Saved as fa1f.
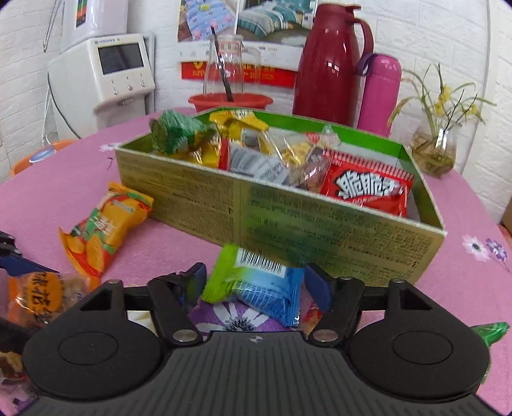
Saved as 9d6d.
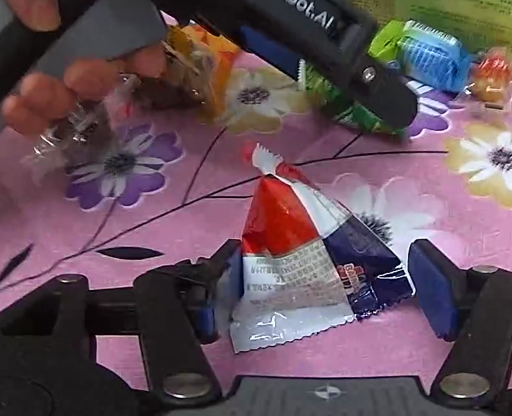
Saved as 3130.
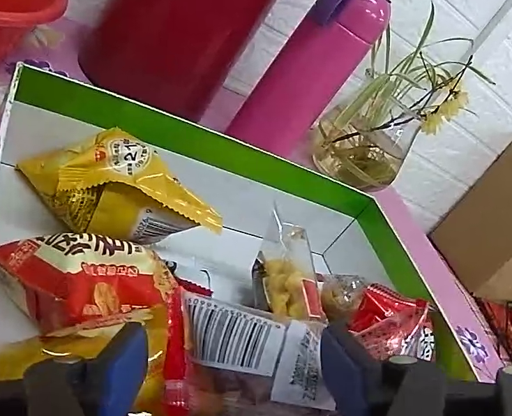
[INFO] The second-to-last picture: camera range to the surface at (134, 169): 8.8 inches
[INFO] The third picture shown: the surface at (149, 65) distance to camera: 16.6 inches
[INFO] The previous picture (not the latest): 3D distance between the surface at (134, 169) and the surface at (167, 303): 5.8 inches
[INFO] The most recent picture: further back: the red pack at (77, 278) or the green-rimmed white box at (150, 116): The green-rimmed white box
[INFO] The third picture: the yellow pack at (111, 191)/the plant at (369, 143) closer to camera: The yellow pack
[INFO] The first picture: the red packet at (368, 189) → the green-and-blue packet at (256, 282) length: 4.5 inches
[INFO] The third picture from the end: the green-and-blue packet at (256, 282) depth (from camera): 5.3 inches
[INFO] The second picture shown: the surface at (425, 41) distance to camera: 9.3 inches
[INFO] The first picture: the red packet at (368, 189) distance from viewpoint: 7.0 inches
